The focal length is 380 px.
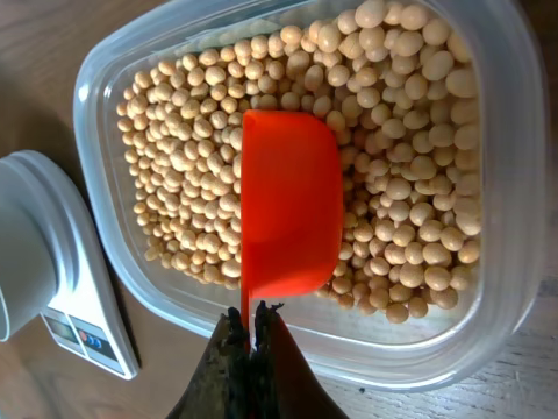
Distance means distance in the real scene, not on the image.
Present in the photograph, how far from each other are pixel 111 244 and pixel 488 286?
145 mm

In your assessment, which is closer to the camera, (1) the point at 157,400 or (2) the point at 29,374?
(1) the point at 157,400

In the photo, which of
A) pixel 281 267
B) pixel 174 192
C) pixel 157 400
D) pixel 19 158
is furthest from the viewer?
pixel 157 400

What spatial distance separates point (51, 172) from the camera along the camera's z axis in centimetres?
29.3

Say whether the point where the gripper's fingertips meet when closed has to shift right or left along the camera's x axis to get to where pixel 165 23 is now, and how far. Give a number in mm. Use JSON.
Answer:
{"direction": "left", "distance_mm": 26}

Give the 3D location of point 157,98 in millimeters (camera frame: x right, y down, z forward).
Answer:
(-49, -45, 147)

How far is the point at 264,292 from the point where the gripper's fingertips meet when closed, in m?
0.02

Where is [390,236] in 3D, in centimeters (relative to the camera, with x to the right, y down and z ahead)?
(3.3, 0.8, 11.8)

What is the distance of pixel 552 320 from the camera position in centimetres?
15.0

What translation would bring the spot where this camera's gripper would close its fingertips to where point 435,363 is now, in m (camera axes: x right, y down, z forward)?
(0.049, 0.005, 0.005)

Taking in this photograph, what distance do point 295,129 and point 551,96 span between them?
0.283 feet

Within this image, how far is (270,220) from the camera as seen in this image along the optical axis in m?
0.10

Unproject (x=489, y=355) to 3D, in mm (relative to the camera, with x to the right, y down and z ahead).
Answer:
(47, 32, 89)

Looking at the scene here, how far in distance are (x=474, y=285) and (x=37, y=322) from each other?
54.4 centimetres

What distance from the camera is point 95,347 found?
346 millimetres

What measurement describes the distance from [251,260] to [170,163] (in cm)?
7.4

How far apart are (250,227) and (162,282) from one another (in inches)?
3.27

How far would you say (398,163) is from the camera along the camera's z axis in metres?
0.11

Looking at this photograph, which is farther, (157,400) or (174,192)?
(157,400)

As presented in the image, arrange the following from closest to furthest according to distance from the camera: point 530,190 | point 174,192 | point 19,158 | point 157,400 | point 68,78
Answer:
point 530,190 → point 174,192 → point 68,78 → point 19,158 → point 157,400

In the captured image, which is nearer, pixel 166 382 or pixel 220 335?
pixel 220 335

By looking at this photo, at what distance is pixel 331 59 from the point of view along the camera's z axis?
0.366ft

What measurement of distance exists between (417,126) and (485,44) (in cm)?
2.7

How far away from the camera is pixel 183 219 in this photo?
0.17 m

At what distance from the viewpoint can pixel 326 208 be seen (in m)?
0.11

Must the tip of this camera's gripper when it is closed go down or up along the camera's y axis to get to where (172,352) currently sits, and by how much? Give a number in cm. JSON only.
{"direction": "down", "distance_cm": 8.3}

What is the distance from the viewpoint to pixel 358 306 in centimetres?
12.7
